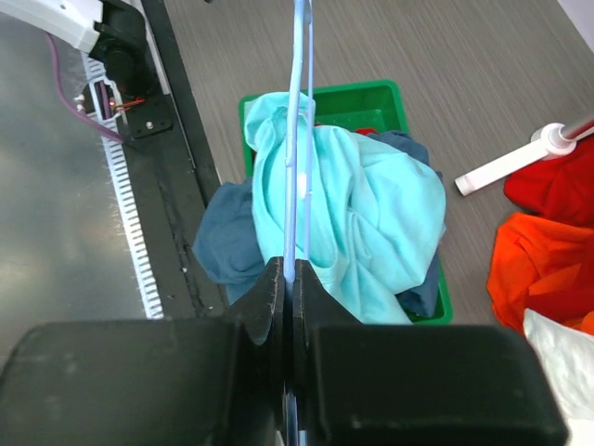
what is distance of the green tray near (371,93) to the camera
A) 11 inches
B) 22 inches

B)

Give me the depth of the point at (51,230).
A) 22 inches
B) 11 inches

A)

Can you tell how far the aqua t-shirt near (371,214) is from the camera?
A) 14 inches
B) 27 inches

A)

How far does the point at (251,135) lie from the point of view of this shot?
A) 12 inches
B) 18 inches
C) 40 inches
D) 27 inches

B)

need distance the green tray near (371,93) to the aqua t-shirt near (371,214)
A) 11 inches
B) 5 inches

A)

